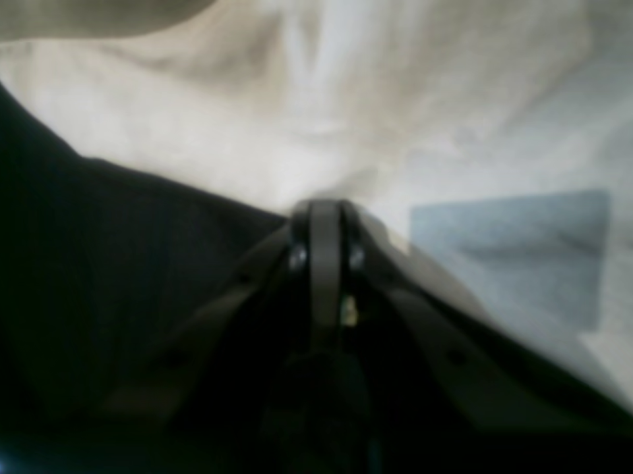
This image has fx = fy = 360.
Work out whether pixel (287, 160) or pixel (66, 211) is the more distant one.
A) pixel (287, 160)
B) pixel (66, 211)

B)

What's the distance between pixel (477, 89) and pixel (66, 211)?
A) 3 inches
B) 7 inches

B)

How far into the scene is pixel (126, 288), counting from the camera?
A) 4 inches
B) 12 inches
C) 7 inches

C)

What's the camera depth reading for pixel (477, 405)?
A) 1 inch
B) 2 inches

B)

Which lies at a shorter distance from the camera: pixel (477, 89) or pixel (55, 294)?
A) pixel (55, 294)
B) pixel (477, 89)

B)

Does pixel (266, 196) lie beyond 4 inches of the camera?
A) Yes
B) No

A)

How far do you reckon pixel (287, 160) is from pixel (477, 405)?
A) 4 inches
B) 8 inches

A)

